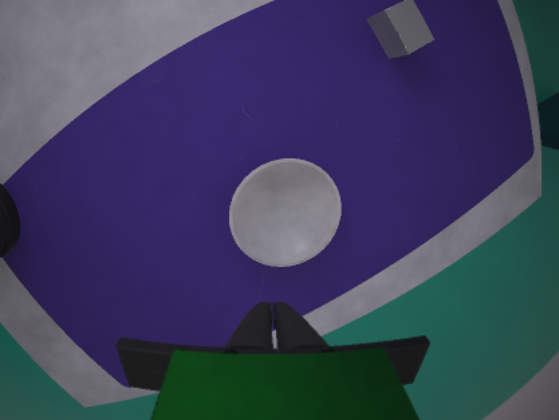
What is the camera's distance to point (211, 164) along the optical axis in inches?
10.07

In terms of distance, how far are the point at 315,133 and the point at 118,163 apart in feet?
0.594

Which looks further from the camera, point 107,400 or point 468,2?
point 107,400

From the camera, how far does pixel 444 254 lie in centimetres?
35.2

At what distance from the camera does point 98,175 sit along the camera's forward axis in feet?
0.774

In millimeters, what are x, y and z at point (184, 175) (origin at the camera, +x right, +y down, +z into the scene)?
(-84, -31, 254)

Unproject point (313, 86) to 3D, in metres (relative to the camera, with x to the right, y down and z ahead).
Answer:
(0.031, -0.110, 0.251)

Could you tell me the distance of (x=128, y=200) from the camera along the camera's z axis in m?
0.250

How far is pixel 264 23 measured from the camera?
0.223 meters

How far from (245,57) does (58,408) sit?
2317mm

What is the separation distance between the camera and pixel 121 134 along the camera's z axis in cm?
23.0

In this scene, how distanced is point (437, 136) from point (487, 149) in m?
0.094

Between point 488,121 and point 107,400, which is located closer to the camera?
point 488,121

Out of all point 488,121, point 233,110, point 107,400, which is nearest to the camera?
point 233,110

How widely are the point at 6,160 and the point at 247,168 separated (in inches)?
9.92

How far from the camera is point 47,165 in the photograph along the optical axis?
0.723ft

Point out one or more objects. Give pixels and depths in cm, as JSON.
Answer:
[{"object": "block", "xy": [401, 28], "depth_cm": 21.2}, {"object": "bowl", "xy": [284, 212], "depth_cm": 28.1}]

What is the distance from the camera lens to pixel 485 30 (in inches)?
10.30
